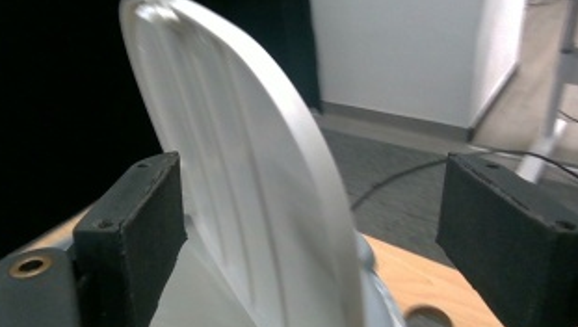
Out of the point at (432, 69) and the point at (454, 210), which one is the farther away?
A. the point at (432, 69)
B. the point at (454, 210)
A
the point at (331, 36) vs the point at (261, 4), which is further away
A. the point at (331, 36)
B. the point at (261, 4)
A
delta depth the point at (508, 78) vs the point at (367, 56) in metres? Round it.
0.3 m
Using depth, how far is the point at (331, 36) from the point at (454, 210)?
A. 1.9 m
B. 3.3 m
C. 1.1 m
A
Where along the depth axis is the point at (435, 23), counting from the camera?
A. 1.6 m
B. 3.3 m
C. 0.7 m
A
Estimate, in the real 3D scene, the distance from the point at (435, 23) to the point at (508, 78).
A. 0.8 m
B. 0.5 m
A
